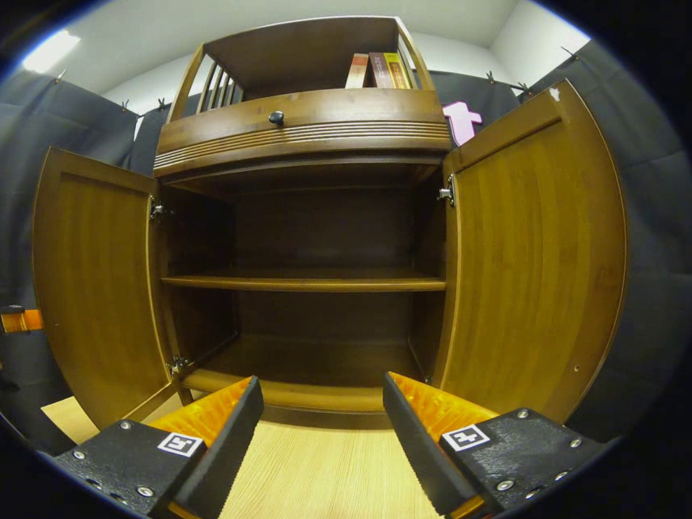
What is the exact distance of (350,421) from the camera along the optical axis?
0.512 meters

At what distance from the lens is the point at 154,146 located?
89.0 cm

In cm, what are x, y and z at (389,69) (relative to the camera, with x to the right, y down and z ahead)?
(14.2, -57.4, 50.7)

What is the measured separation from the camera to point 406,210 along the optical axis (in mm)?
749

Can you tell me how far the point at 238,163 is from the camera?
0.399 metres

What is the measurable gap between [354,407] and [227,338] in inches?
18.39

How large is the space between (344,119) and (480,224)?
11.39 inches

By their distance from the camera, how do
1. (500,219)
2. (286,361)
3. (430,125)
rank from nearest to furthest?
(500,219), (430,125), (286,361)

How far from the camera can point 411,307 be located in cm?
75.6

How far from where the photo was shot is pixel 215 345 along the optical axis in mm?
631

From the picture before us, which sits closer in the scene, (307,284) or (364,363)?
(307,284)

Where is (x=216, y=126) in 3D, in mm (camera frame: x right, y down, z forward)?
(-242, -296, 393)

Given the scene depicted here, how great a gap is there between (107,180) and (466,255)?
23.29 inches

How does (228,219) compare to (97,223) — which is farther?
(228,219)

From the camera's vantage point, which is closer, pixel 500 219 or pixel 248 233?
pixel 500 219

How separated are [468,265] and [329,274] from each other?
28.6 centimetres

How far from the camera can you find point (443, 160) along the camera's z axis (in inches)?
15.16

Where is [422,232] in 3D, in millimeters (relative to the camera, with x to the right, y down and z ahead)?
(189, -73, 608)

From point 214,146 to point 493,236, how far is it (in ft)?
1.581

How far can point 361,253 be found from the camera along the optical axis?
76.8cm

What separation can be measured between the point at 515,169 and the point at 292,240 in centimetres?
66.2

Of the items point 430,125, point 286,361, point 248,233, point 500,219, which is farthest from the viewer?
point 248,233

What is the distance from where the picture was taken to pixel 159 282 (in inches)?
16.61
